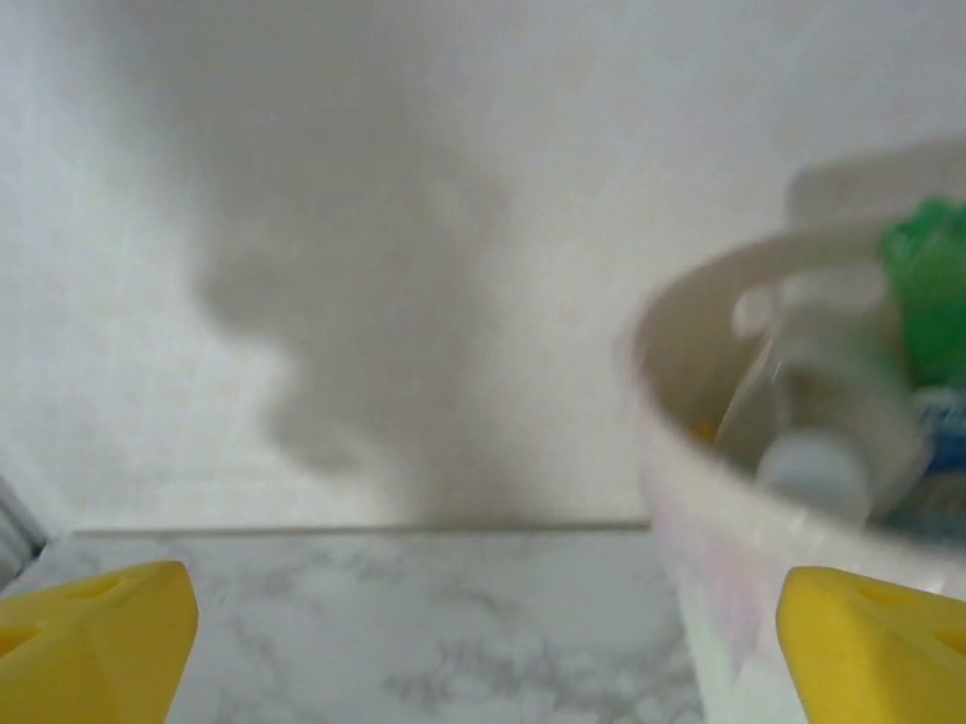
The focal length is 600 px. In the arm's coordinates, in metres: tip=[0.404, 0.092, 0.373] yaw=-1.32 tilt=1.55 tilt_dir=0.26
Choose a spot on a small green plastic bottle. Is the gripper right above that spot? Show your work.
Small green plastic bottle: at (924, 249)
Spot straight below the gripper: below the picture
Offset right in the picture ≈ 0.209 m
Offset up in the picture ≈ 0.223 m
Picture right, in the arm's axes = (cos(yaw), sin(yaw)) = (cos(-1.32), sin(-1.32)) = (0.248, -0.969)
Picture up, in the arm's axes = (-sin(yaw), cos(yaw)) = (0.969, 0.248)
Move = offset right × picture right + offset up × picture up = 0.209 × (0.248, -0.969) + 0.223 × (0.969, 0.248) = (0.268, -0.147) m
Target = tip + move = (0.404, 0.092) + (0.268, -0.147) = (0.672, -0.055) m
Distance to move = √(0.268² + (-0.147)²) = 0.306 m
Lined up (within 0.02 m)? 0.306 ≥ 0.02, so no
